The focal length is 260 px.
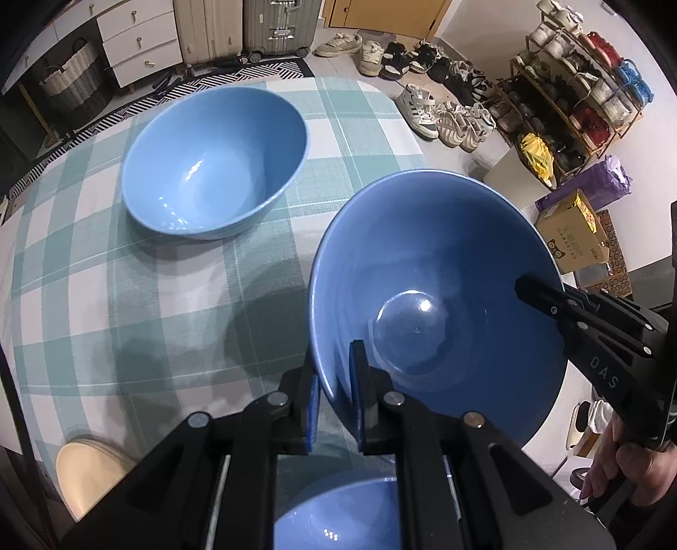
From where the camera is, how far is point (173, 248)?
230mm

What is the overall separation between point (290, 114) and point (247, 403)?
0.269 m

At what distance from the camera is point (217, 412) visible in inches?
8.00

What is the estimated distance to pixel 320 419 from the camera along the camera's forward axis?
0.221 m

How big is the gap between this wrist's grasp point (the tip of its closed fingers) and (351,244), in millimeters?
56

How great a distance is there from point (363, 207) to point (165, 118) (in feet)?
0.717

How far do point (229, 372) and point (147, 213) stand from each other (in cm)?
15.9

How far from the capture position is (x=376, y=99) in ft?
1.104

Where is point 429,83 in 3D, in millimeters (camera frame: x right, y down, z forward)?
(529, -1121, 1090)

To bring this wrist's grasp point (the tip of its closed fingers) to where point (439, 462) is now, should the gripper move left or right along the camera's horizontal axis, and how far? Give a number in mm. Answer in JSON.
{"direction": "right", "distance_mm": 26}

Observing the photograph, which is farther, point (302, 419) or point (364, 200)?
point (364, 200)

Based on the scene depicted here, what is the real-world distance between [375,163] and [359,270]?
0.201 m

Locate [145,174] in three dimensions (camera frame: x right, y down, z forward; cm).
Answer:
(-17.5, -9.6, 17.4)

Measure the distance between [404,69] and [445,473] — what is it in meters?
1.538

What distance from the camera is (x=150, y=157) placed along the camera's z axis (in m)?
0.177

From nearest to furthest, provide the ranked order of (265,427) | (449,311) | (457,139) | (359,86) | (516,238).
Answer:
(265,427)
(516,238)
(449,311)
(359,86)
(457,139)

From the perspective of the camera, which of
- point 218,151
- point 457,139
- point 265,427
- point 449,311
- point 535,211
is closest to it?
point 265,427

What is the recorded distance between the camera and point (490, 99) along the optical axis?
3.608 feet

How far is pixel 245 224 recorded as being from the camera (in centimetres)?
18.8

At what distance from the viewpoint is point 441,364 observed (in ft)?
0.572

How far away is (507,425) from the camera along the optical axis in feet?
0.376

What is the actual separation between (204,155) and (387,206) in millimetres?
221

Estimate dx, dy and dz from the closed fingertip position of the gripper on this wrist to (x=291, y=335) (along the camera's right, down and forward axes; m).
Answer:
(-0.042, 0.017, 0.105)

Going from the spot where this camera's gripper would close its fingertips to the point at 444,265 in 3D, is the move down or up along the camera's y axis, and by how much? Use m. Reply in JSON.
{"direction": "up", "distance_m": 0.046}

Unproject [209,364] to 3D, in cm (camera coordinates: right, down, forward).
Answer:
(-11.9, 7.9, 21.3)
